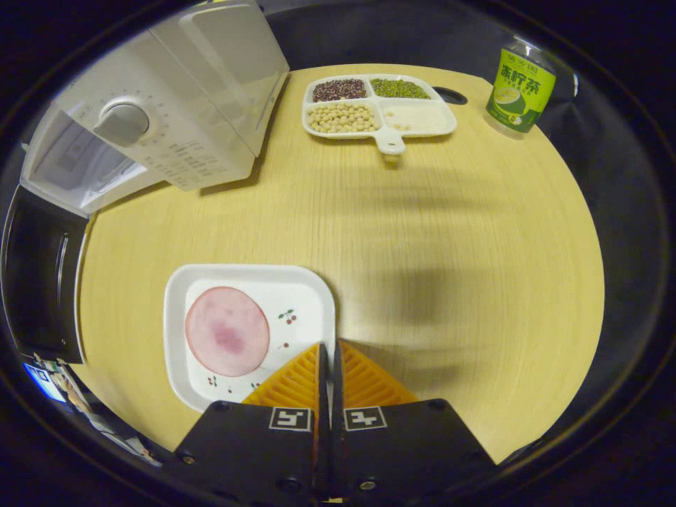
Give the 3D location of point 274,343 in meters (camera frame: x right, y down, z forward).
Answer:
(-0.044, 0.073, 0.144)

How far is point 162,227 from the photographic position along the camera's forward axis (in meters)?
0.20

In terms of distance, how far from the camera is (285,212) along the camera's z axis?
0.18m

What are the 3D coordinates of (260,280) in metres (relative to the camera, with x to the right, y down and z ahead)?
(-0.057, 0.023, 0.158)

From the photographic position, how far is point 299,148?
0.20 metres

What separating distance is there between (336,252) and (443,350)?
114mm

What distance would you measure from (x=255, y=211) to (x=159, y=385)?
25.2 centimetres

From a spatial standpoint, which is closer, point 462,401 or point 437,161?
point 462,401

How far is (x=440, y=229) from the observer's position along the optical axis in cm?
15.6

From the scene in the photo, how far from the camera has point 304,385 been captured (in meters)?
0.09

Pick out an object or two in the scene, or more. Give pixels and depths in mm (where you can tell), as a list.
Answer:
- table (467,232): 153 mm
- plate (248,331): 147 mm
- green bottle (520,81)

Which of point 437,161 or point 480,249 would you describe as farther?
point 437,161

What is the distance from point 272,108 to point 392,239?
222mm

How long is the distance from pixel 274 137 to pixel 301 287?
0.18 metres

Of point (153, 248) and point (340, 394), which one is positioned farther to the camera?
point (153, 248)

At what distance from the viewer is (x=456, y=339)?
13.3cm

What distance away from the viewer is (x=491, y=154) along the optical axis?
16.8 centimetres

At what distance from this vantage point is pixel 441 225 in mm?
157
